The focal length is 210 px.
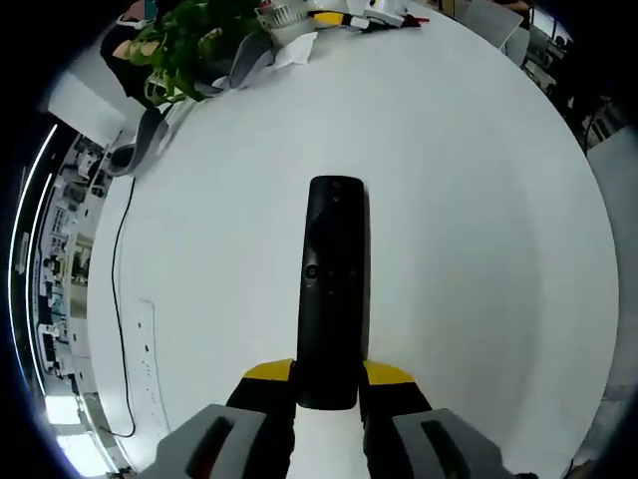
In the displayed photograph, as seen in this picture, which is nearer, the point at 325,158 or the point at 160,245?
the point at 325,158

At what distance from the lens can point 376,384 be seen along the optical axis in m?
0.08

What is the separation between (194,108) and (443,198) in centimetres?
44.2

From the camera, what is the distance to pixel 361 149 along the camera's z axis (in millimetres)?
153

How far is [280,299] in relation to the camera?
0.14 m

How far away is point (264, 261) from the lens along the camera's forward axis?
0.15 metres

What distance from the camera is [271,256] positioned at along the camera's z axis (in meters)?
0.15

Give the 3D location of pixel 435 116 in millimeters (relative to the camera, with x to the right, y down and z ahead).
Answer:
(97, -127, 145)

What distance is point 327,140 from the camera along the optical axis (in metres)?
0.16

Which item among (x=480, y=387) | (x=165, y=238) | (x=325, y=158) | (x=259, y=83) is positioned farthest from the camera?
(x=259, y=83)

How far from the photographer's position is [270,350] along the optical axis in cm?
13.6

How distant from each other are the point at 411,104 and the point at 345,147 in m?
0.09

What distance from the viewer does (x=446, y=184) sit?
0.13 meters

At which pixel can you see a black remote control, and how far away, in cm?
[331,289], 11.3 cm

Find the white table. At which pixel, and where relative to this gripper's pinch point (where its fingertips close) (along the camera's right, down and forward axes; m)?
(478,249), offset (0.103, -0.054, -0.009)

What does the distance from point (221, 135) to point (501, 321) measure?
0.34 m

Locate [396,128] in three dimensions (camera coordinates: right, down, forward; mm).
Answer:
(57, -108, 151)

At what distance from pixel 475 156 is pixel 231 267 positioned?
221 mm

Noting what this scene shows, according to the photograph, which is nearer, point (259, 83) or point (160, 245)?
point (160, 245)
